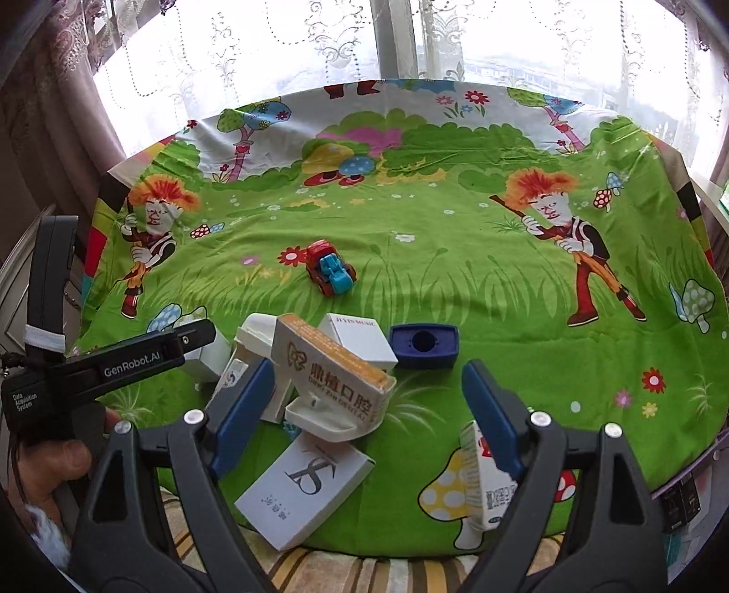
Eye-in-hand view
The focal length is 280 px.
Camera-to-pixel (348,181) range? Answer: about 0.411 metres
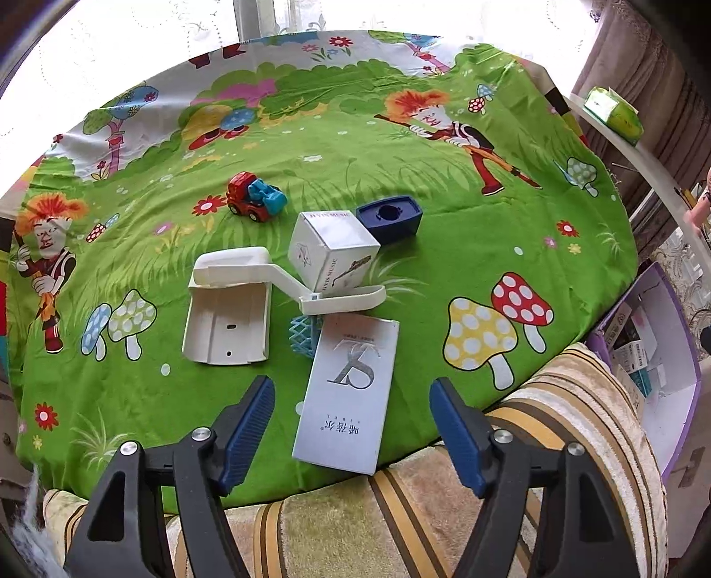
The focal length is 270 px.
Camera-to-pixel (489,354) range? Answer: about 0.178 metres
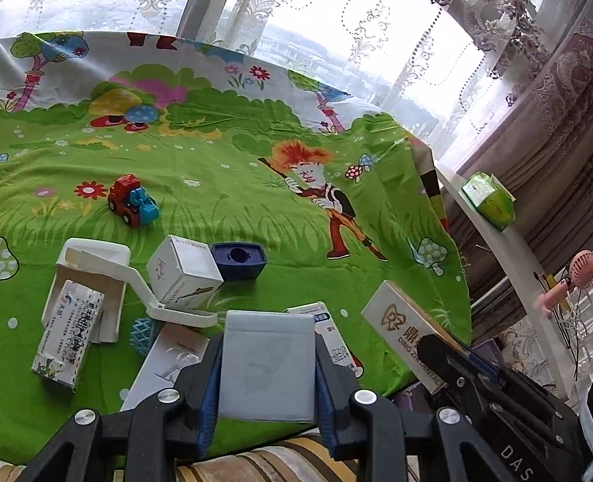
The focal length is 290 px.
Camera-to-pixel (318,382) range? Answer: about 0.089 metres
